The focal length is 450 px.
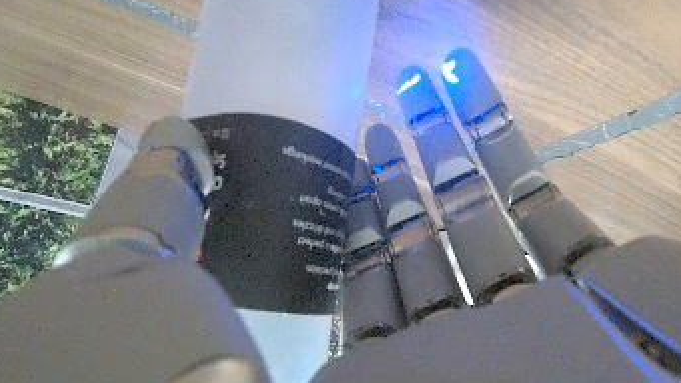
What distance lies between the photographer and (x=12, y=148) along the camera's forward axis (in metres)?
0.49

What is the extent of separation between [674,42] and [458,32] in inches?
3.59

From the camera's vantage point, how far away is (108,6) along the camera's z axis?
28.6 centimetres

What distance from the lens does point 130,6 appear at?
10.95 inches

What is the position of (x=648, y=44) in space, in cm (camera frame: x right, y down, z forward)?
(12.9, -5.7, 17.0)

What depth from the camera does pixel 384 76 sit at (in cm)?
26.0

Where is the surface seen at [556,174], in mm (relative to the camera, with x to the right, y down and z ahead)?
(160, -12, 307)

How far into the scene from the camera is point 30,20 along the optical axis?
1.100 feet

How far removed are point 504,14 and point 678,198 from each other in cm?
21.1

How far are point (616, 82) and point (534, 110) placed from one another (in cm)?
5.0

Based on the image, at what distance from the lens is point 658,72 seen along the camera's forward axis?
0.18 meters

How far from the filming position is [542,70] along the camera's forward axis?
0.683 ft

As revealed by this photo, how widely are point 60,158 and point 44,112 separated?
45 mm

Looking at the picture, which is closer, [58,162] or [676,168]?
[676,168]

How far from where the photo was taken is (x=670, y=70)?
0.18 m

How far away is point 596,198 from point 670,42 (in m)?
0.18

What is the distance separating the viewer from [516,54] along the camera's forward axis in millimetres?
204

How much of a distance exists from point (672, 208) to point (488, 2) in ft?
0.78

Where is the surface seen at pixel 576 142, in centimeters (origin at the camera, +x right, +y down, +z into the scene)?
(14.7, -2.8, 25.7)
